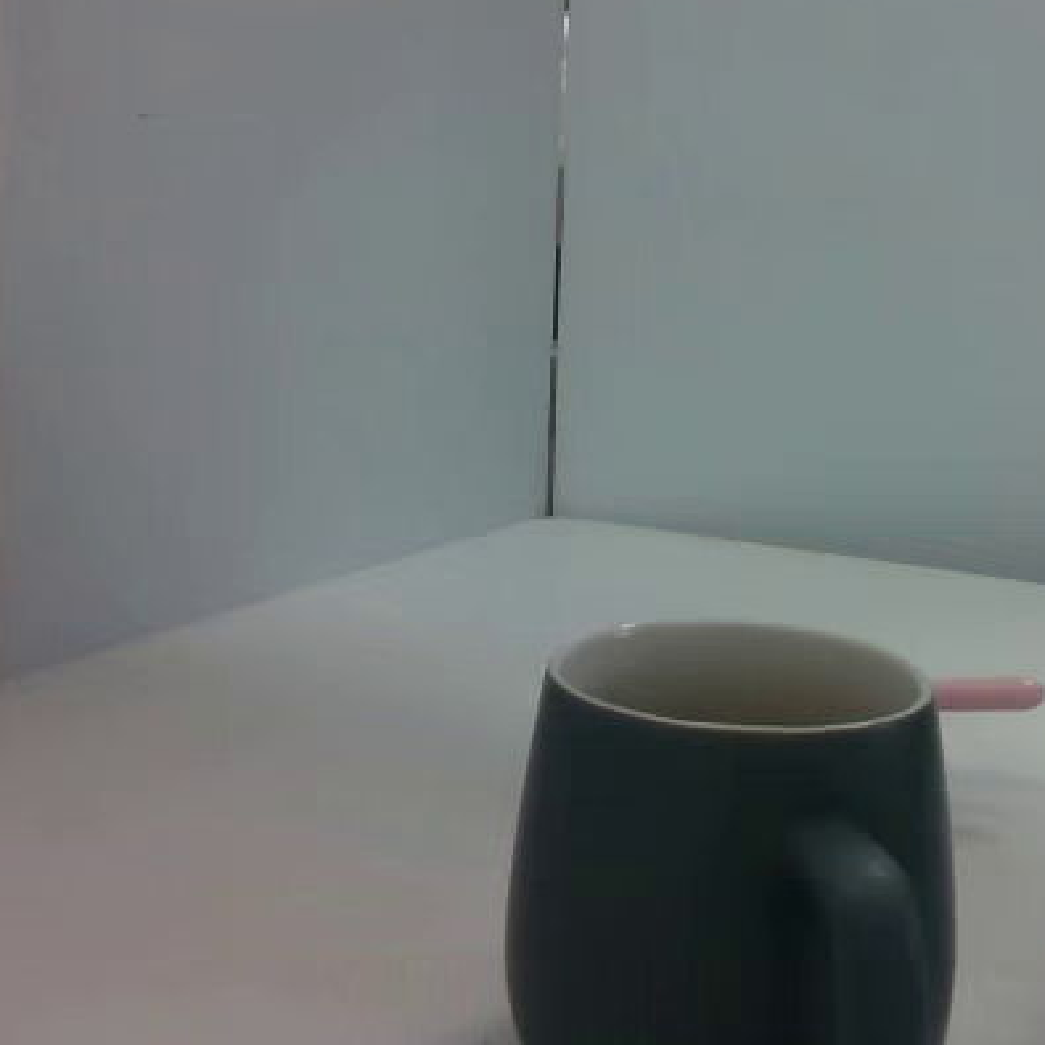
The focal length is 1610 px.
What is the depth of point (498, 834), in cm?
47.8
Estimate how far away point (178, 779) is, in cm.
51.6
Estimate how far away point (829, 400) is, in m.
0.89
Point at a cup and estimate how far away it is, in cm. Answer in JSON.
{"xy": [728, 879], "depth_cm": 28.7}
